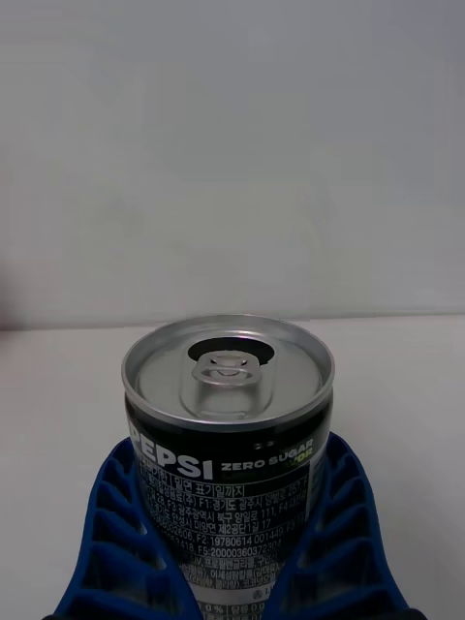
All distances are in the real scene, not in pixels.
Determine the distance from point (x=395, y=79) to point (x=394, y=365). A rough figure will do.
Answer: 191 mm
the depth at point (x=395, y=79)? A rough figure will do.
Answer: 230 mm
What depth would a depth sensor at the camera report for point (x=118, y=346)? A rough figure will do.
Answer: 323 mm
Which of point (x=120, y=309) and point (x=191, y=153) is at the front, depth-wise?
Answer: point (x=191, y=153)
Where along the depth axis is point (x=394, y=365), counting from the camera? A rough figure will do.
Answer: 283 mm
